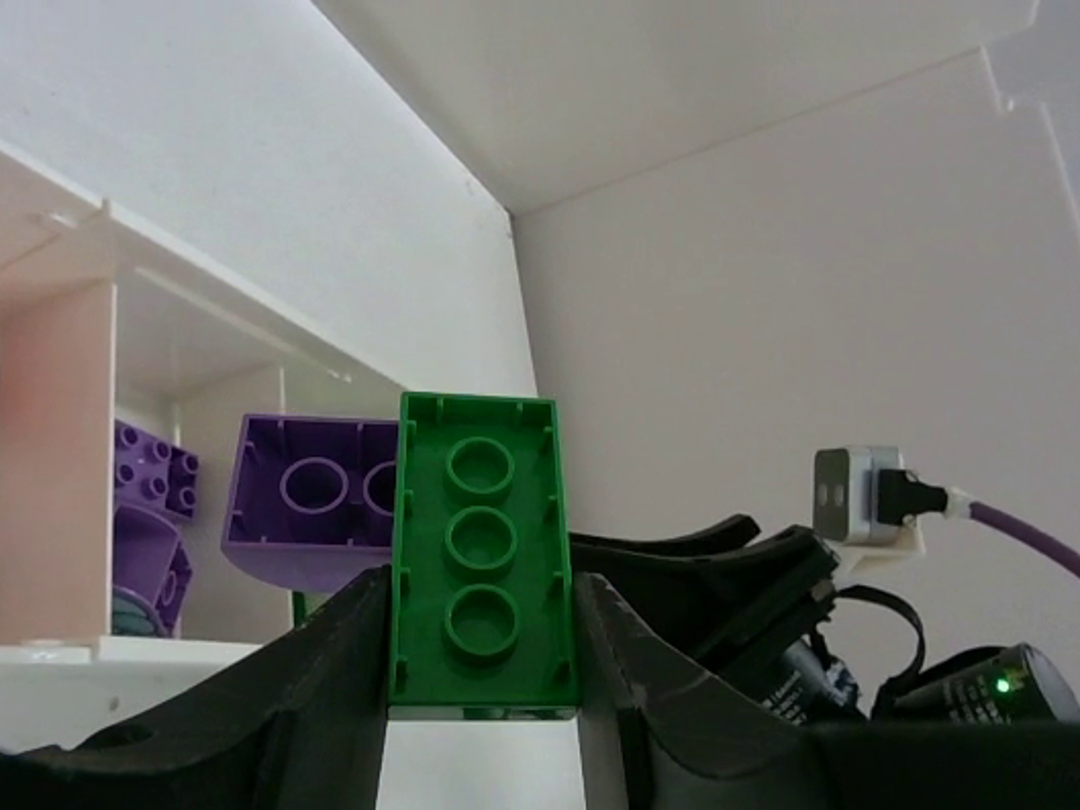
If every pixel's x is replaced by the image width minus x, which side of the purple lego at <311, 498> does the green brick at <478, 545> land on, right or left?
left

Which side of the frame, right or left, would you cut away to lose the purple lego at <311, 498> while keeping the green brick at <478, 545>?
left

